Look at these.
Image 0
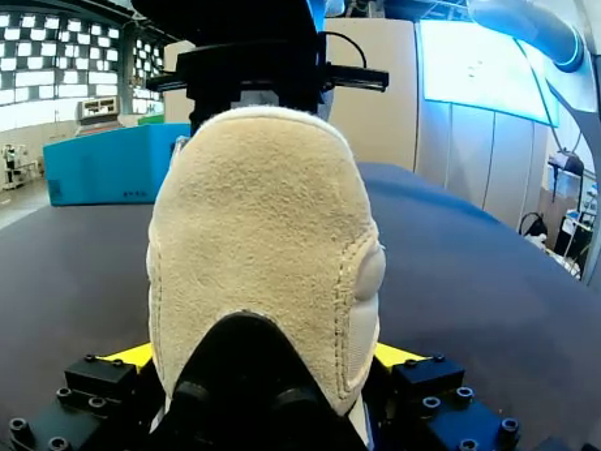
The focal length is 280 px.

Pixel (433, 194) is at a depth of 58.4cm.
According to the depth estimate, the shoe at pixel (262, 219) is 7.5cm from the camera.
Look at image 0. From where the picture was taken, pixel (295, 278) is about 7.4cm away.
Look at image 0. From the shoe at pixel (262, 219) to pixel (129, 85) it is 668.6cm.
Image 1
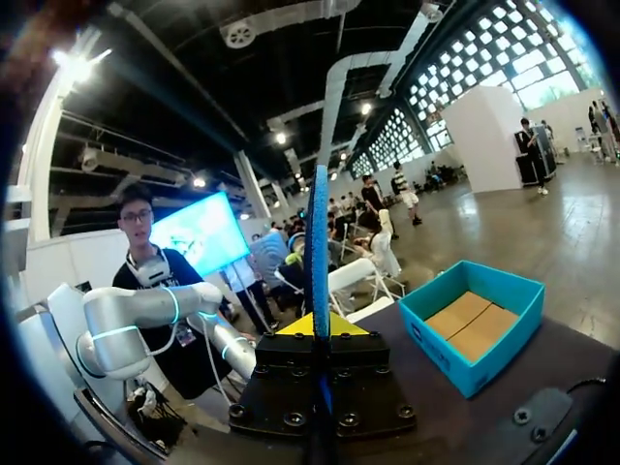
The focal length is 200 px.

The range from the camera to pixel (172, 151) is 390.7cm.
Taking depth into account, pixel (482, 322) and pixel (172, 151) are 617.9cm apart.
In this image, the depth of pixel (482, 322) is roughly 44.4cm.
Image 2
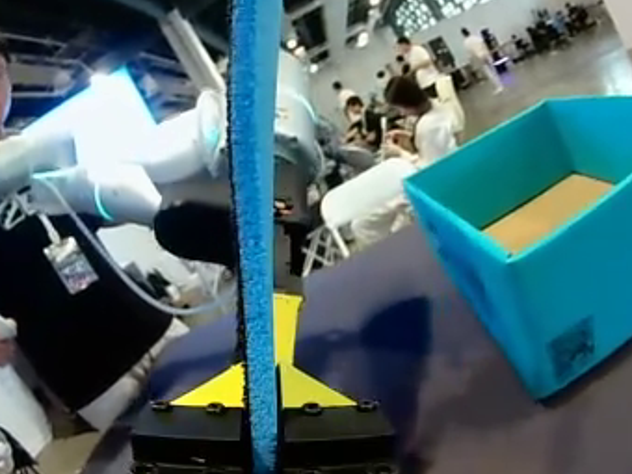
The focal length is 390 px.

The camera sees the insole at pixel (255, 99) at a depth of 6.5cm.
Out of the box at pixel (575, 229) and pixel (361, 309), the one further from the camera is pixel (361, 309).
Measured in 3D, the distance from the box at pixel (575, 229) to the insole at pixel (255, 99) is 24.5cm.
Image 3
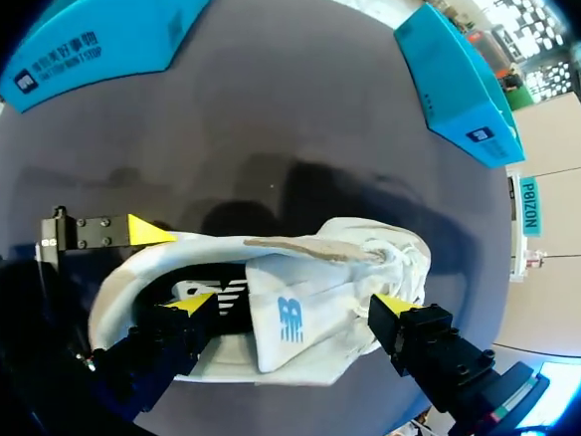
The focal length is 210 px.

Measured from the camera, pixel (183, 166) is 17.3cm away.
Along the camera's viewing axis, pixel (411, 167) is 26.0cm out.
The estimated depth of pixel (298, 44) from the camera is 22.3cm.
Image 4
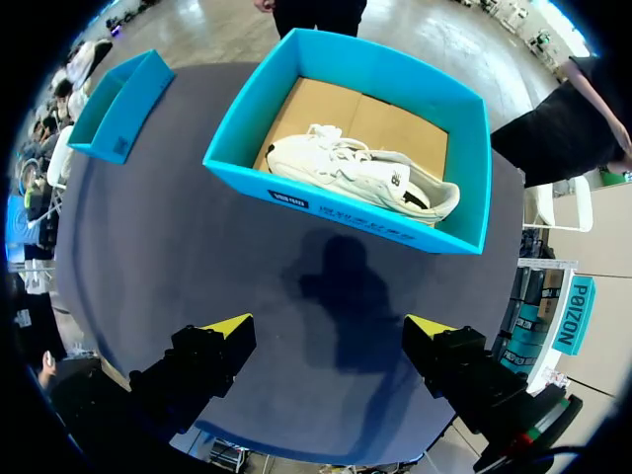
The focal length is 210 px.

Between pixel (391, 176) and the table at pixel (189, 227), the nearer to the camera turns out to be pixel (391, 176).
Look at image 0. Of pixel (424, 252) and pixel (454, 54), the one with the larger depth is pixel (454, 54).
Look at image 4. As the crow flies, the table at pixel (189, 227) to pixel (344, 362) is 38.9cm.
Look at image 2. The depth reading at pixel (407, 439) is 31.4cm.
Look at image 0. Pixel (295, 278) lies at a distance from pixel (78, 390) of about 8.2cm.
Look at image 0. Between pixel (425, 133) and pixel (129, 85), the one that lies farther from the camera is pixel (129, 85).
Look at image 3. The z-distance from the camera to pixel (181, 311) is 7.9cm.
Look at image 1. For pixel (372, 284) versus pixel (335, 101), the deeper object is pixel (335, 101).
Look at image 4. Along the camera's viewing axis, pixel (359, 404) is 34.4cm out.
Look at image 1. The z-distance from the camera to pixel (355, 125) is 664.6cm.
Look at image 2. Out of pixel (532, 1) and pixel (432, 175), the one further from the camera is pixel (532, 1).
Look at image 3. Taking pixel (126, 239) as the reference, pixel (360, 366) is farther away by 11.0cm.
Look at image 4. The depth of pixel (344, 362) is 34.4cm.
